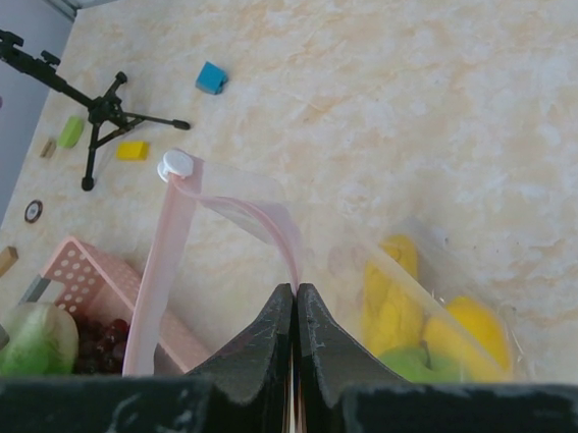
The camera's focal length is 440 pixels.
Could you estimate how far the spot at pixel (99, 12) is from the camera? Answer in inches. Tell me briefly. Its depth is about 32.7 in.
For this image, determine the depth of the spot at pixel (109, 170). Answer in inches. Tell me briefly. Depth: 26.4 in.
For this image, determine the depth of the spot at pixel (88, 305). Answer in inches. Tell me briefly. Somewhere near 23.3 in.
